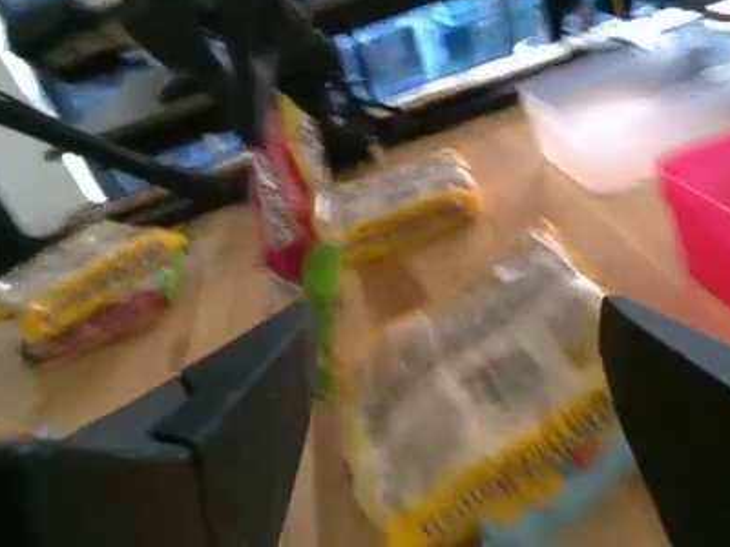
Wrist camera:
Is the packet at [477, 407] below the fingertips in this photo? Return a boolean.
True.
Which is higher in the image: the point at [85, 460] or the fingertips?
In the image, the fingertips appear higher than the point at [85, 460].
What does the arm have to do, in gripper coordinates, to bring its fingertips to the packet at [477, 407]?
Go 15 mm right, 91 mm down and 91 mm forward.
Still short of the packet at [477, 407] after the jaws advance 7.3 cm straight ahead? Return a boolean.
true
